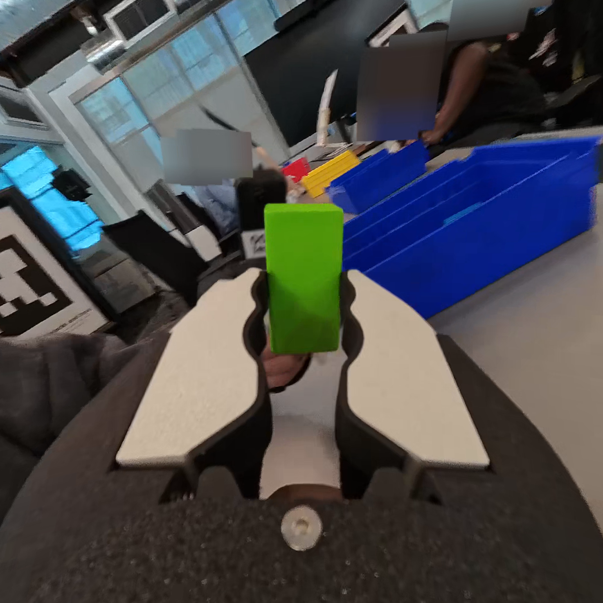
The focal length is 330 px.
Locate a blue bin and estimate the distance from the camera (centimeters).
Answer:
[479,229], 35.2 centimeters

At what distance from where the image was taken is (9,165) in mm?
4099

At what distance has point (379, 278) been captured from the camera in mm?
356

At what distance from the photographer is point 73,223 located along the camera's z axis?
4.51 meters

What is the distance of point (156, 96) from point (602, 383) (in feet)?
18.20

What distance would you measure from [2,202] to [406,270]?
685 mm

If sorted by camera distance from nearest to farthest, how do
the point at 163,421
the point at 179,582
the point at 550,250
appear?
the point at 179,582
the point at 163,421
the point at 550,250

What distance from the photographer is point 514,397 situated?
0.874ft

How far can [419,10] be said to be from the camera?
417.6 cm

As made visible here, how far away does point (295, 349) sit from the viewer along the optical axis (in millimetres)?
143

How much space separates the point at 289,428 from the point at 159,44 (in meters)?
5.41

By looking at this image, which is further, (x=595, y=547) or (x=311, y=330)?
(x=311, y=330)

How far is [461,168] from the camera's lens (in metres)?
0.53

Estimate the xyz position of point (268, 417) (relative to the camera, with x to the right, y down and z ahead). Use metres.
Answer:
(-0.008, 0.027, 0.078)

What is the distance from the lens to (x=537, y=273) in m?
0.37

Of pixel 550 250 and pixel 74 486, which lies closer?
pixel 74 486

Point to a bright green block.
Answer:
(302, 280)

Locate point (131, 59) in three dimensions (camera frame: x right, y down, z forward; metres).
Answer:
(-2.135, -3.054, 4.191)

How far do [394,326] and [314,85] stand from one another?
400.8 cm
